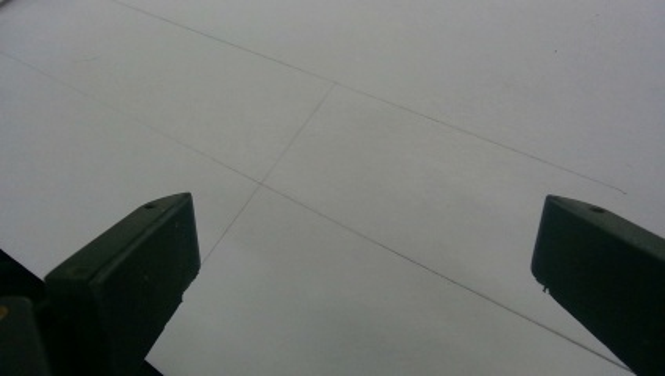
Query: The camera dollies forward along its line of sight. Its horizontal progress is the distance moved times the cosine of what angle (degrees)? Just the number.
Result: 63
